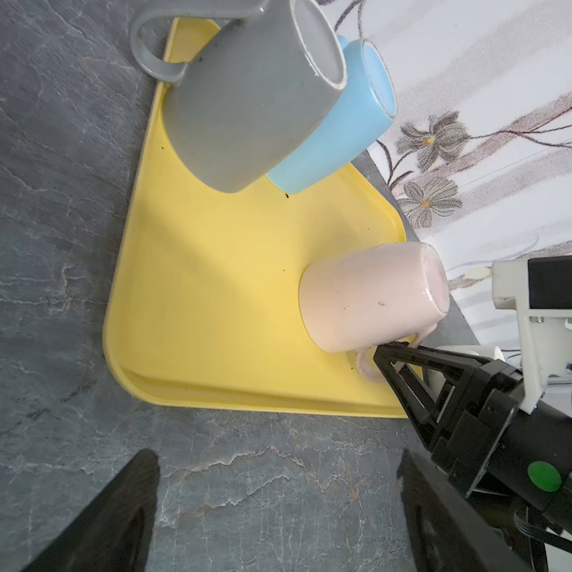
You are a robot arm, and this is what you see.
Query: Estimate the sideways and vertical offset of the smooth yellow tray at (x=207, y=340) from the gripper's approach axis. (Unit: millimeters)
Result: left by 45 millimeters / down by 32 millimeters
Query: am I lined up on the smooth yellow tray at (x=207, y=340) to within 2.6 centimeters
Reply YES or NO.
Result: NO
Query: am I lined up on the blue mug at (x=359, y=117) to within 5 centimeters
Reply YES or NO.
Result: NO
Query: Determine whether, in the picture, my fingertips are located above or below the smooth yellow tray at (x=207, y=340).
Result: below
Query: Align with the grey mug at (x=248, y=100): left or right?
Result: left
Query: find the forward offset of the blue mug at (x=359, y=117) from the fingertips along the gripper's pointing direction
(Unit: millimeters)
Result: 194 millimeters
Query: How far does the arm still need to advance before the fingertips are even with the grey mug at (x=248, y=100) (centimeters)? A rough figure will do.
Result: 14 centimeters
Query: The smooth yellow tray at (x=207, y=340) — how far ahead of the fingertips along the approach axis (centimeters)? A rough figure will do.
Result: 10 centimeters
